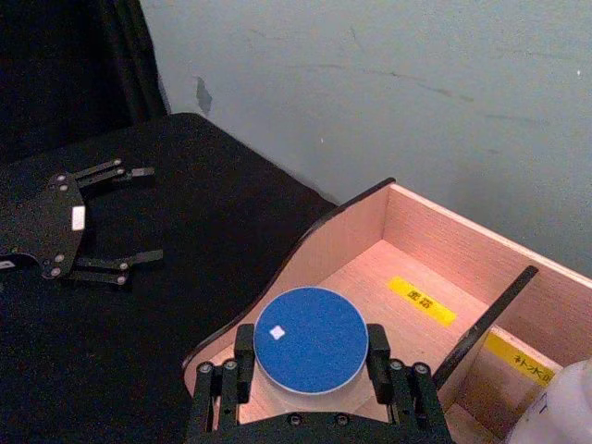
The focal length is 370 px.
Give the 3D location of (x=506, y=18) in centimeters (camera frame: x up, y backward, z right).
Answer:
(13.3, -23.7, 13.9)

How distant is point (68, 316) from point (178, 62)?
1.763ft

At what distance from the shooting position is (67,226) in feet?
0.84

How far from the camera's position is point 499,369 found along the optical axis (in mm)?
191

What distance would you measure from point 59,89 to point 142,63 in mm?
173

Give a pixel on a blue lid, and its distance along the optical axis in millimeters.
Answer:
(311, 339), 148 millimeters

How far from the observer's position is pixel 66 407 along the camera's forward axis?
11.47 inches

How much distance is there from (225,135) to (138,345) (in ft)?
1.39

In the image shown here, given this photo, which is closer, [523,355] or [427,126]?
[523,355]

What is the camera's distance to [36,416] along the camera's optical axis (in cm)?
28.7

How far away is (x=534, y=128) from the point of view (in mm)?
252

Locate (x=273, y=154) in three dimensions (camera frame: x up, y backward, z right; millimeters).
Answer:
(107, -574, -32)

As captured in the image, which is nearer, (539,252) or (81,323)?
(539,252)

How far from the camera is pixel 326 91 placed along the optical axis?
16.07 inches

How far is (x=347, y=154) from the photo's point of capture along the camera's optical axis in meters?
0.43

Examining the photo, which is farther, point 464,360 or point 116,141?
point 116,141

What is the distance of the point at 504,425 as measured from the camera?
208mm

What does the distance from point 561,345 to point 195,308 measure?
297 millimetres
